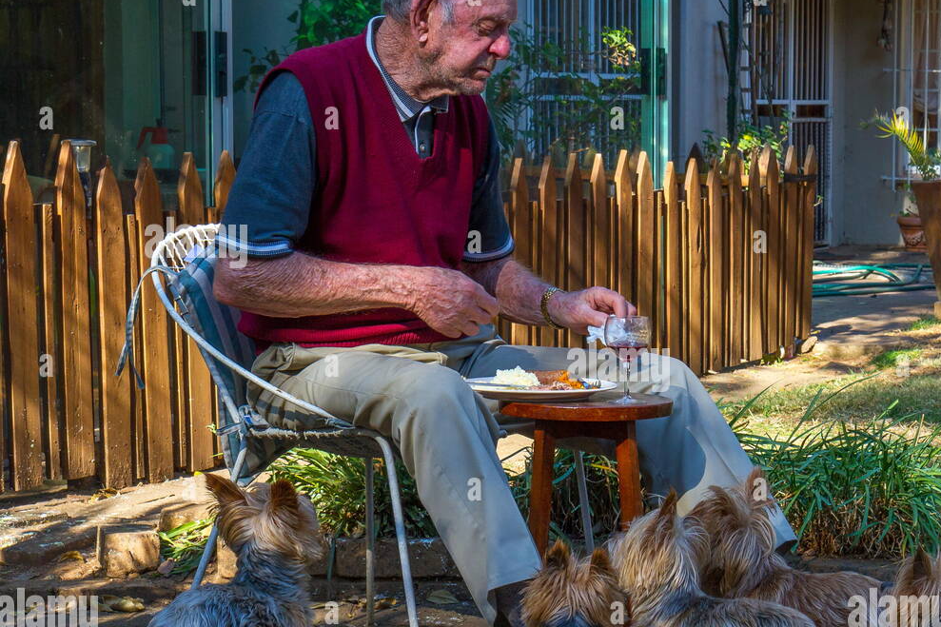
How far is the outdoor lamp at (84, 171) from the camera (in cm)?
832.8
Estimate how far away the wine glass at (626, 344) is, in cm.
442.6
